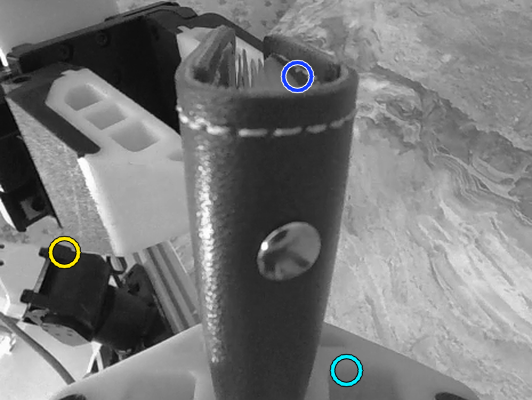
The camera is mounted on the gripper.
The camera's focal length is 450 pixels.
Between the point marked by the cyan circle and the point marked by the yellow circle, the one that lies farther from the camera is the point marked by the yellow circle.
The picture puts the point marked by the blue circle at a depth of 6.3 cm.
